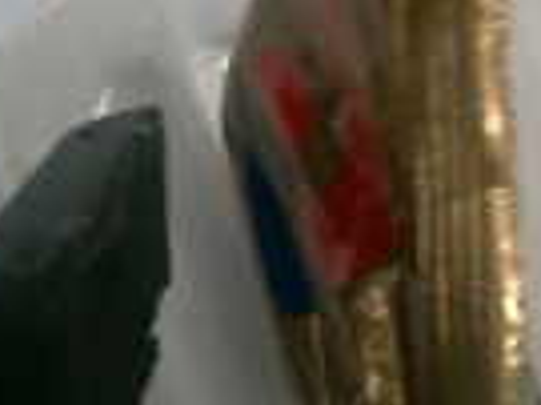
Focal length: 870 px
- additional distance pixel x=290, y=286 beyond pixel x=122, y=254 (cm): 3.8
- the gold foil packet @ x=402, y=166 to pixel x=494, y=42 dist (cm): 1.3
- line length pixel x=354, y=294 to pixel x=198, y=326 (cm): 16.4
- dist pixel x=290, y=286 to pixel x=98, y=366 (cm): 4.6
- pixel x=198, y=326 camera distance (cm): 24.3
